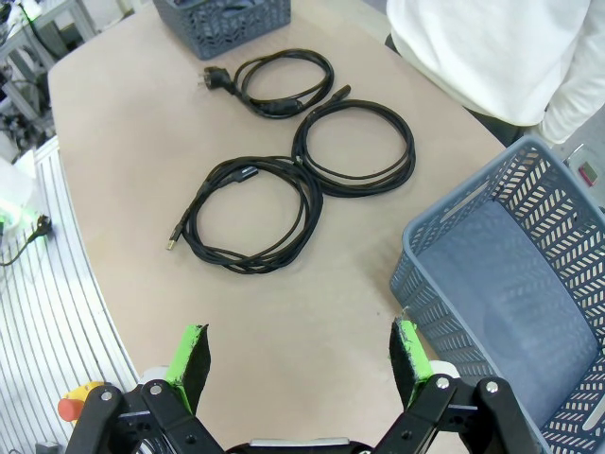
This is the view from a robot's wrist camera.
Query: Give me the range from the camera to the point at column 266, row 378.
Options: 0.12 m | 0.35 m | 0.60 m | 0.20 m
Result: 0.35 m
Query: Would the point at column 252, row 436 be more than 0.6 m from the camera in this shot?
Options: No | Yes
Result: No
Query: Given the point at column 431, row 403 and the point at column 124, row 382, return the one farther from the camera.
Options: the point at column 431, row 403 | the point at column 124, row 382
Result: the point at column 124, row 382
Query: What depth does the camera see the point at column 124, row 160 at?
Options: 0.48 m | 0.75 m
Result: 0.48 m
